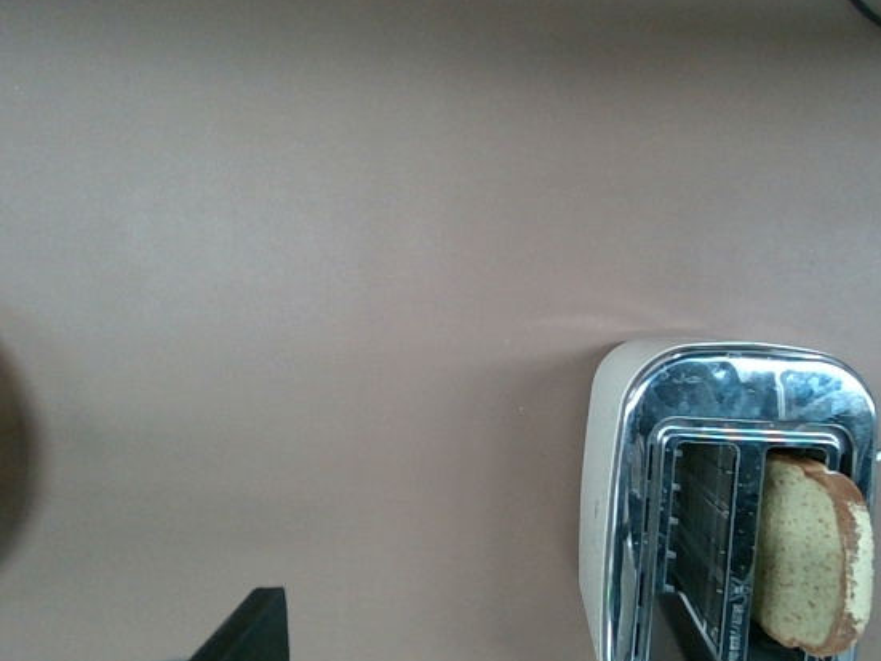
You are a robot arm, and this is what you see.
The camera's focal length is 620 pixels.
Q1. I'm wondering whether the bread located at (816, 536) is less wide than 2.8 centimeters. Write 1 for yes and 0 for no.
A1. 0

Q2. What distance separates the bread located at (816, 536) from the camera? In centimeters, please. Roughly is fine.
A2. Roughly 34 centimeters.

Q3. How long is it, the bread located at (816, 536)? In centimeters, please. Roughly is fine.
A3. Probably 10 centimeters.

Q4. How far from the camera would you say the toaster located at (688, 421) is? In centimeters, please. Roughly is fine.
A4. Looks like 35 centimeters.

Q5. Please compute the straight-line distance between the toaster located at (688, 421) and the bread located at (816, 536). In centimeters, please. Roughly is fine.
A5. About 9 centimeters, straight-line.

